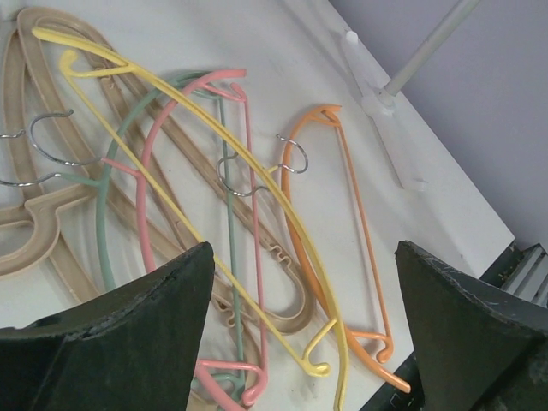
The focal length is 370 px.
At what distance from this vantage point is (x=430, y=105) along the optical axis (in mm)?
753

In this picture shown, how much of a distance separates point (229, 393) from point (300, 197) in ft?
0.76

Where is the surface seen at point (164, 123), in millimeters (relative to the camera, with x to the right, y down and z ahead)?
(-115, -87, 404)

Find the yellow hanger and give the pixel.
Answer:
(229, 137)

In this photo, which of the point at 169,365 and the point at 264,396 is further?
the point at 264,396

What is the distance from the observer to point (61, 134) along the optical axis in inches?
13.57

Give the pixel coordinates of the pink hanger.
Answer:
(143,214)

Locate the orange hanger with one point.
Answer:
(359, 199)

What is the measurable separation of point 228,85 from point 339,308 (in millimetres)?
317

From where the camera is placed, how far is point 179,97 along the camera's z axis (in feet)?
1.29

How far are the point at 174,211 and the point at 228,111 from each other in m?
0.17

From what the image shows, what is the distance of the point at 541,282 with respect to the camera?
0.59 m

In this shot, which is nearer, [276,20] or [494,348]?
[494,348]

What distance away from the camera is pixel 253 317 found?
0.33 meters

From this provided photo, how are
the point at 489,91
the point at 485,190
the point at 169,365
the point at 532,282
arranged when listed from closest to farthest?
the point at 169,365
the point at 532,282
the point at 489,91
the point at 485,190

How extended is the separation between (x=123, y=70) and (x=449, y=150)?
63.7 centimetres

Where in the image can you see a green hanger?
(103, 231)

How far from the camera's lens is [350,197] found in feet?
1.60

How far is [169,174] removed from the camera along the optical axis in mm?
378

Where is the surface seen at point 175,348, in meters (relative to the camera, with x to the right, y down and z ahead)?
(-0.028, 0.041, 0.109)

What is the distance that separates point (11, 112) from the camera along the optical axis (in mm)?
338
